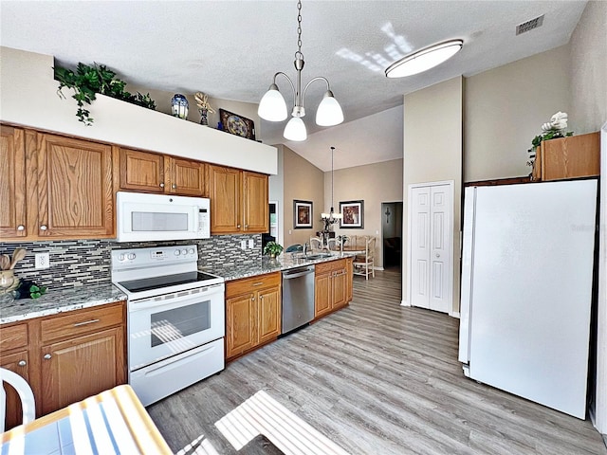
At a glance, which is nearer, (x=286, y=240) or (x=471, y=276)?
(x=471, y=276)

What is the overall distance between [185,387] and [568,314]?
10.2ft

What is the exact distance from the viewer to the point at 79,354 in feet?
5.74

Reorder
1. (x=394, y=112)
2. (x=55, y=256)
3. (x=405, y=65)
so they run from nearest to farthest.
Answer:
(x=55, y=256), (x=405, y=65), (x=394, y=112)

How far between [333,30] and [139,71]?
188 cm

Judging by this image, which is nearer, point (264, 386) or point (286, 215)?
point (264, 386)

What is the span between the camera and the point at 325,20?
2.25 metres

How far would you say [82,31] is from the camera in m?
1.92

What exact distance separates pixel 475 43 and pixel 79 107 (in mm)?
3986

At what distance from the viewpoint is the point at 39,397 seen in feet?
5.26

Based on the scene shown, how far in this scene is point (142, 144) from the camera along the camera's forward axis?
2.29 m

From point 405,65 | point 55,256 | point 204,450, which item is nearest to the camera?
point 204,450

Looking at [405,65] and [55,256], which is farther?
[405,65]

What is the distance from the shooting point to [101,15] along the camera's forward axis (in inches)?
72.1

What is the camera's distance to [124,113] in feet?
7.20

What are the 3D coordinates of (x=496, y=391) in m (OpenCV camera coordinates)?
(1.64, 1.40, 2.19)

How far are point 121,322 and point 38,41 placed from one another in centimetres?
215

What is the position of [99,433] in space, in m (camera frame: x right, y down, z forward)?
(-0.66, 0.66, 0.82)

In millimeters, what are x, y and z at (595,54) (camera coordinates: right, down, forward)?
(2533, -1503, 2229)

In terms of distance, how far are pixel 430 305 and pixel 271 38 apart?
424 centimetres

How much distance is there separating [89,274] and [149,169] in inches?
41.4

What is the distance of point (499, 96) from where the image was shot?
11.9 feet

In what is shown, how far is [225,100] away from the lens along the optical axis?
3299 millimetres
